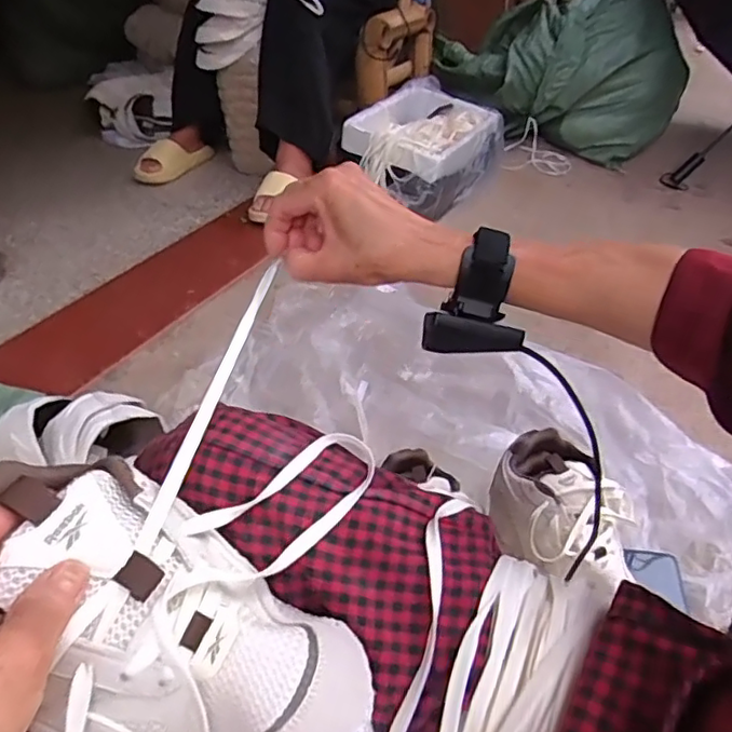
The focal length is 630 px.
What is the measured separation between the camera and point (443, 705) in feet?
1.079

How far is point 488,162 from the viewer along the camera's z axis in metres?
1.433

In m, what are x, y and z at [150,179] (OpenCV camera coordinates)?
(-0.515, -0.449, 1.487)

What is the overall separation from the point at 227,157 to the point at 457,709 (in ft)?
4.828

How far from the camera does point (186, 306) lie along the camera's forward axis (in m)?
1.128

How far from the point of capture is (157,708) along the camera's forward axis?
0.296 m

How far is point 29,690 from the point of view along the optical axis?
0.233 m

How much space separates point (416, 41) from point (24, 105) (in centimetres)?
110.5

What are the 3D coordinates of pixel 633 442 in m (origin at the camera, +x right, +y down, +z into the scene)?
(0.372, 0.104, 0.867)

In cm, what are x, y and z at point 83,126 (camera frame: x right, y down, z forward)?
(-78.6, -67.0, 172.4)

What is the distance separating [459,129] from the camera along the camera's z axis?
4.648 ft

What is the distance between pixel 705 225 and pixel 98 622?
1.637 meters

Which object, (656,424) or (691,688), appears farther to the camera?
(656,424)

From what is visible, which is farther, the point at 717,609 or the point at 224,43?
the point at 224,43

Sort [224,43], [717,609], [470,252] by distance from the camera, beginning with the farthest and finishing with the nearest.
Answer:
[224,43], [717,609], [470,252]

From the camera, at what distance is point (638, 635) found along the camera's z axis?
0.306 meters

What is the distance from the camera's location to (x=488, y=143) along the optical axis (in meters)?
1.400

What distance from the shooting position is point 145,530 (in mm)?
315

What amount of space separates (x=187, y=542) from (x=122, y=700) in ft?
0.226

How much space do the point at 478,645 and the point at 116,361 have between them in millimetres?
843

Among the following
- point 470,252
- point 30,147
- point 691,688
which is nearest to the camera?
point 691,688

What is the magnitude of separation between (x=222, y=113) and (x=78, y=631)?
54.14 inches
